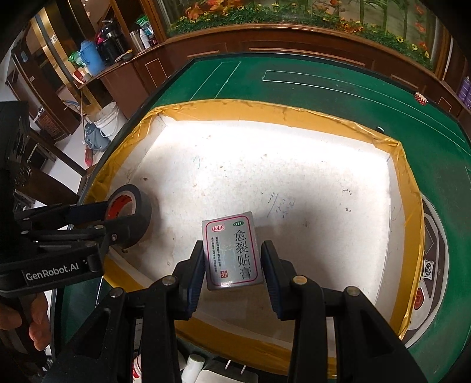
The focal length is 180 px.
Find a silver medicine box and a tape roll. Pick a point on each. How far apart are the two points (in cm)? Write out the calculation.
Silver medicine box: at (232, 250), depth ≈ 10.2 cm
Tape roll: at (138, 215), depth ≈ 13.6 cm
Offset in the image plane ≈ 8.1 cm
Depth offset = 13.6 - 10.2 = 3.4 cm
Total distance = sqrt(offset in the image plane^2 + depth offset^2) = sqrt(8.1^2 + 3.4^2) = 8.8 cm
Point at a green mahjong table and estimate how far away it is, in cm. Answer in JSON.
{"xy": [323, 85], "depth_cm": 23.5}
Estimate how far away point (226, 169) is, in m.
0.172
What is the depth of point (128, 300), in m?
0.062
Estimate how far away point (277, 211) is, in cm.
14.4
